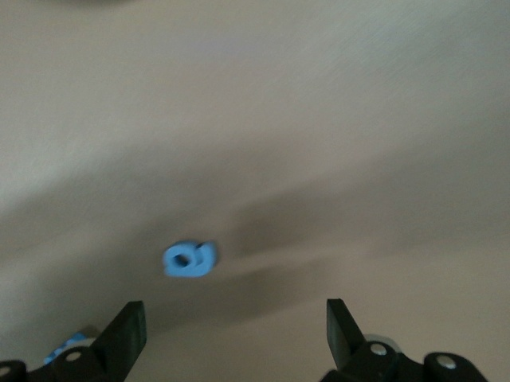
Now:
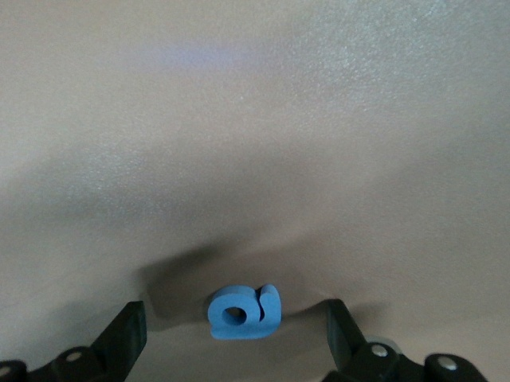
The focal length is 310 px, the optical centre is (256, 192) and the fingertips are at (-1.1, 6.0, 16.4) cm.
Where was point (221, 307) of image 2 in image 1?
[172, 254]
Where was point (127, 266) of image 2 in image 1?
[109, 227]
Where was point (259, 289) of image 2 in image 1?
[202, 243]
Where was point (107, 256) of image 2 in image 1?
[97, 220]
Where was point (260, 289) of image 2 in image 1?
[202, 243]
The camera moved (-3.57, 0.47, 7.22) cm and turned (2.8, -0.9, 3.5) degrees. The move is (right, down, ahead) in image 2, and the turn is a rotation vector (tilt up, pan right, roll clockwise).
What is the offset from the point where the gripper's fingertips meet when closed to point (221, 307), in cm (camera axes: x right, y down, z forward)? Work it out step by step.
Match in image 1: (172, 254)
Lens distortion: small
Corrected for the turn = (172, 254) rotated by (-2.8, 0.9, -3.5) degrees = (181, 275)
Shift in x = 181 - 221 = -40 px
Pixels from centre = 181 - 256 = -75 px
Depth = (focal length * move right - pixels from centre * move ahead) / shift = (310 * (-3.57) - (-75) * 7.22) / (-40) = (-1106.7 - (-541.5)) / (-40) = -565.2 / (-40) = 14.1 cm
Right of the camera = (x - centre x) * depth / focal length = (221 - 256) * 14.1 / 310 = -1.6 cm
Down from the camera = (y - centre y) * depth / focal length = (307 - 192) * 14.1 / 310 = 5.2 cm
Offset = (right, down, depth) - fingertips = (-1.6, 5.2, 14.1) - (-1.1, 6.0, 16.4) = (-0.5, -0.8, -2.3) cm
Between the fingers? yes
